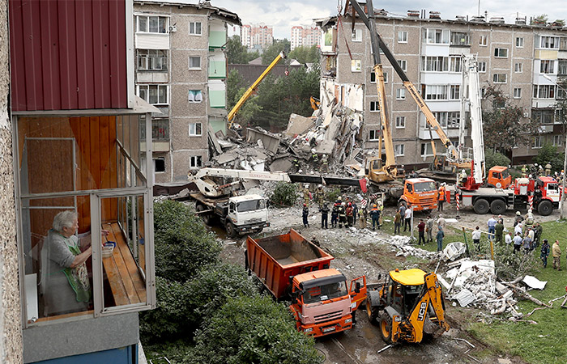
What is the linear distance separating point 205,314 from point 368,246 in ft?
37.4

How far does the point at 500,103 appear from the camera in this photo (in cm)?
4419

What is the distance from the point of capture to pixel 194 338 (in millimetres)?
12797

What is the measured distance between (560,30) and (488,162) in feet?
54.2

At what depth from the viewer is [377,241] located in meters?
24.5

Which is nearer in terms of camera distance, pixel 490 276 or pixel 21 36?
pixel 21 36

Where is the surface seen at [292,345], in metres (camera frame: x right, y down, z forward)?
(0.17, 3.29, 11.34)

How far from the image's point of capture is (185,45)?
34500mm

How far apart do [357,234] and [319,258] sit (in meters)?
8.43

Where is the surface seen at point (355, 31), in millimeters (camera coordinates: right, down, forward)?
(5104, -10698, 40281)

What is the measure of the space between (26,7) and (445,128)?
40079mm

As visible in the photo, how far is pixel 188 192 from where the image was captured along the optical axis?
30750 millimetres

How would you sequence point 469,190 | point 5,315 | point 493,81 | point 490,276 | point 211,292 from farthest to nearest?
point 493,81 → point 469,190 → point 490,276 → point 211,292 → point 5,315

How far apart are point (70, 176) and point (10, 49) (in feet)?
5.15

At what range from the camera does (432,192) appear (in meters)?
28.1

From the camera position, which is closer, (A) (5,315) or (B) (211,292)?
(A) (5,315)

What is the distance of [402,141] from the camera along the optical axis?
43.0 metres

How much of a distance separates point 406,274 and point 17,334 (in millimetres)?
12124

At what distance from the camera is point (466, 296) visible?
1775cm

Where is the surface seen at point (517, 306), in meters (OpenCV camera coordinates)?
(7.16, 3.82, 17.27)

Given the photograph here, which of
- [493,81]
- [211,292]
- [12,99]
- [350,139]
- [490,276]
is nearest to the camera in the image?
[12,99]

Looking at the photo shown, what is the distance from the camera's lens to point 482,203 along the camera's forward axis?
29016 millimetres

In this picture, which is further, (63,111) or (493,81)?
(493,81)
